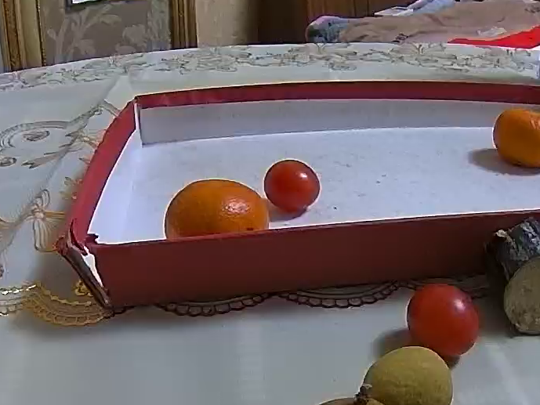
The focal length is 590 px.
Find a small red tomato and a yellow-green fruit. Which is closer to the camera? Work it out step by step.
Small red tomato: pixel (440, 315), depth ≈ 20.2 cm
Yellow-green fruit: pixel (410, 379), depth ≈ 17.2 cm
Compare the depths: 17.2 < 20.2
Answer: yellow-green fruit
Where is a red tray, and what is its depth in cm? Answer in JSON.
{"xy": [418, 188], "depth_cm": 32.3}
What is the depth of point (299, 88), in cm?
37.7
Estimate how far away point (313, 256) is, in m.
0.23
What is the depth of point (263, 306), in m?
0.23
